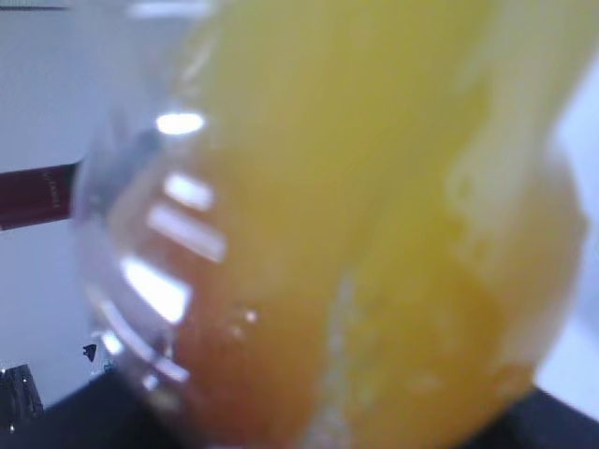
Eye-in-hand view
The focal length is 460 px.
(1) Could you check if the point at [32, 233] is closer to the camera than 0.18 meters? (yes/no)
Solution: no
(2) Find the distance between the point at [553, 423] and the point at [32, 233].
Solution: 0.480 meters
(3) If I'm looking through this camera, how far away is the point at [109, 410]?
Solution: 0.071 meters
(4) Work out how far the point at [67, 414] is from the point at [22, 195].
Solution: 0.239 meters
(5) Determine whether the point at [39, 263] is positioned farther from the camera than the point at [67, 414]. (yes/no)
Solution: yes
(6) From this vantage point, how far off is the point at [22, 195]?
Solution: 0.269 meters
